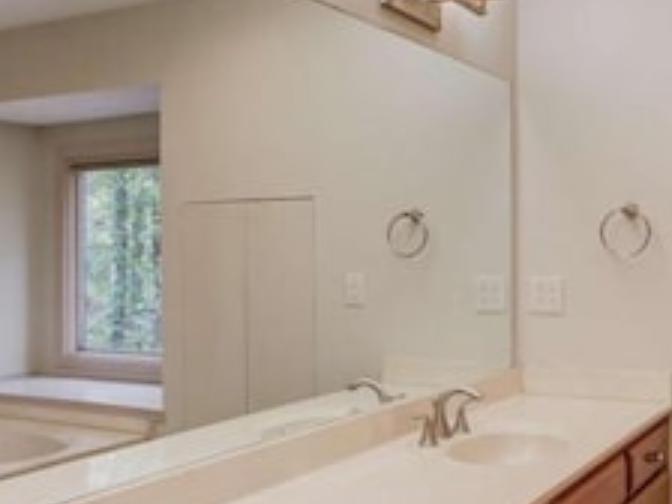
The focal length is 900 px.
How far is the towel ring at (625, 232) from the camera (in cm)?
286.9
